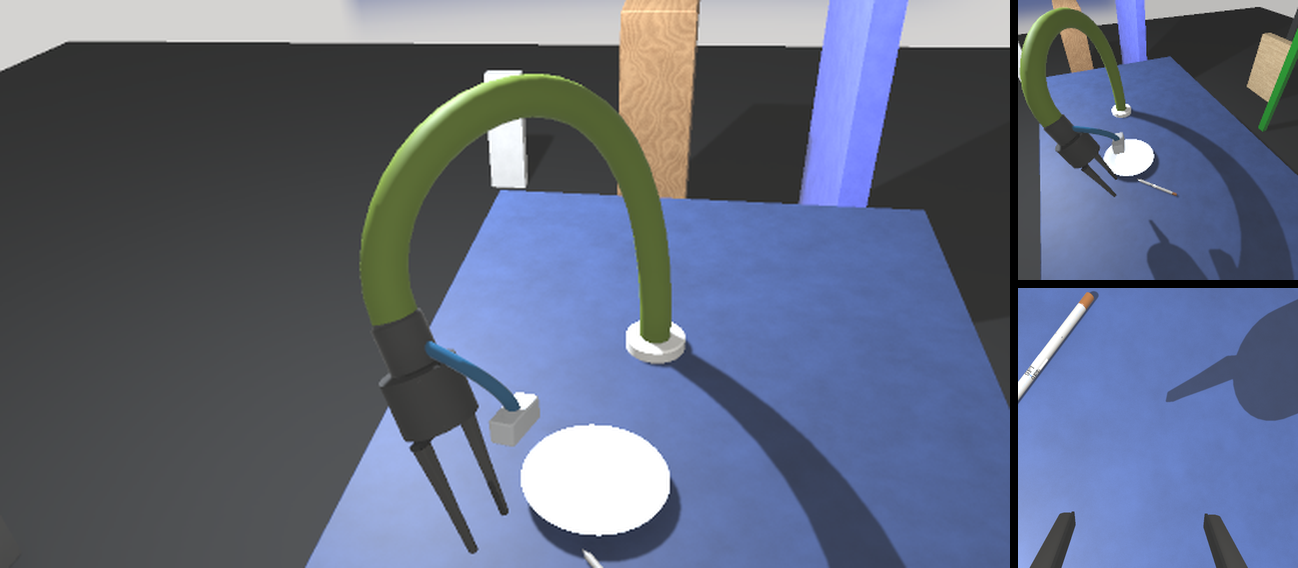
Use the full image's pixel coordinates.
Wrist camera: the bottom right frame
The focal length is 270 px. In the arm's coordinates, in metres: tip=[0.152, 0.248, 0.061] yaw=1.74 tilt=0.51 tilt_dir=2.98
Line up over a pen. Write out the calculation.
Pen: at (1043, 357)
Where the gripper would land: (1115, 491)
Error right in the picture ~ -0.066 m
Error up in the picture ~ 0.114 m
Picture right, in the arm's axes = (cos(yaw), sin(yaw)) = (cos(1.74), sin(1.74)) = (-0.168, 0.986)
Picture up, in the arm's axes = (-sin(yaw), cos(yaw)) = (-0.986, -0.168)
Move = error right * picture right + error up * picture up = -0.066 * (-0.168, 0.986) + 0.114 * (-0.986, -0.168) = (-0.101, -0.084) m
New position = tip + move = (0.152, 0.248) + (-0.101, -0.084) = (0.051, 0.164) m
Length of the move = sqrt((-0.101)**2 + (-0.084)**2) = 0.131 m
Already lined up (within 0.02 m)? 0.131 >= 0.02, so no
